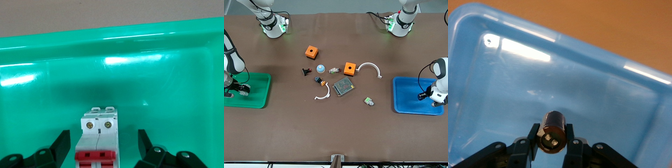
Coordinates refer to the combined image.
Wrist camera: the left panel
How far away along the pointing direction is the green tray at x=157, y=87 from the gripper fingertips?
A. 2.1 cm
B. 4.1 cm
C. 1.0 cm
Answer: C.
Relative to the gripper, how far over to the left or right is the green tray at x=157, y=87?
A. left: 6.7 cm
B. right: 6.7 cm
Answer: B.
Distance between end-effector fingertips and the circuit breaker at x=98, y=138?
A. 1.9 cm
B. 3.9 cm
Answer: B.
